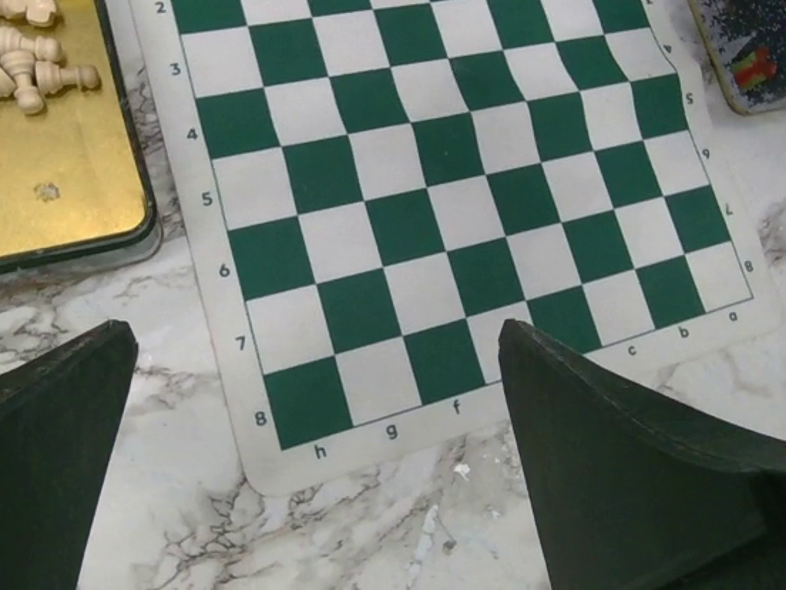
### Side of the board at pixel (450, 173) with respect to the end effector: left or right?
right

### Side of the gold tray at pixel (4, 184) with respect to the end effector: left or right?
left

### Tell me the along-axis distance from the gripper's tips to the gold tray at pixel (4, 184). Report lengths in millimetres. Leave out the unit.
134

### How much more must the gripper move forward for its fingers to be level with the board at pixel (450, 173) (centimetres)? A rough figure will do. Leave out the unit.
18

